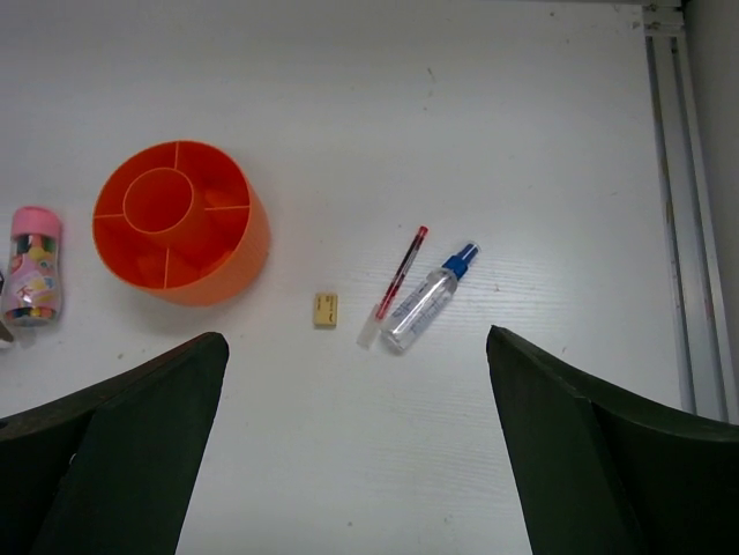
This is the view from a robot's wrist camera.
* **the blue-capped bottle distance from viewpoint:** 45 cm.
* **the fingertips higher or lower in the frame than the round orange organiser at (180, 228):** Lower.
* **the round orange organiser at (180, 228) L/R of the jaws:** Left.
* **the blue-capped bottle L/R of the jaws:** Right.
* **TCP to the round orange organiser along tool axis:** 20 cm.
